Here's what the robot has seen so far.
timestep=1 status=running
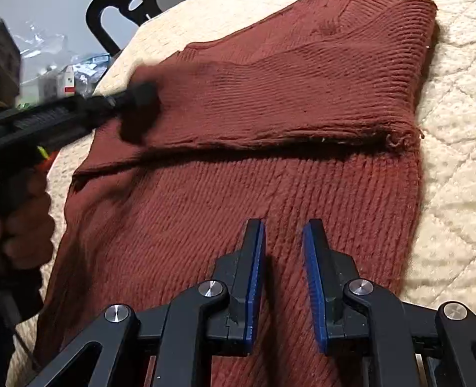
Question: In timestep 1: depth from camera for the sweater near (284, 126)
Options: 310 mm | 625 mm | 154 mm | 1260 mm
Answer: 154 mm

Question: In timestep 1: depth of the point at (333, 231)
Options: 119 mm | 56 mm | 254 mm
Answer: 119 mm

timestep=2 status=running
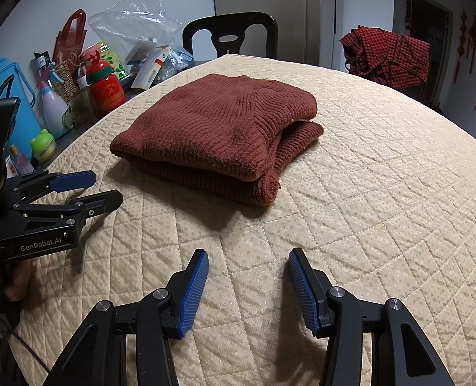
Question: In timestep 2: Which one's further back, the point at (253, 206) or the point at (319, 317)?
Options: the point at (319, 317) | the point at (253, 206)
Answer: the point at (253, 206)

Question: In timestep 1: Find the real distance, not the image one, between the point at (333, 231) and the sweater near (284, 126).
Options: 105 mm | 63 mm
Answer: 63 mm

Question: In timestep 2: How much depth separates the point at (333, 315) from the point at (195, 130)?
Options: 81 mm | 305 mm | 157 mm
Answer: 81 mm

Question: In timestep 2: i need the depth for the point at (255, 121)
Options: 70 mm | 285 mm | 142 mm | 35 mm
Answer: 142 mm

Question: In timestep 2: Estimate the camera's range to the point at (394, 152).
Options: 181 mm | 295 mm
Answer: 181 mm

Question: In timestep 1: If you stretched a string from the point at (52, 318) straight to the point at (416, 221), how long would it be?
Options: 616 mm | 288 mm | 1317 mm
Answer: 288 mm

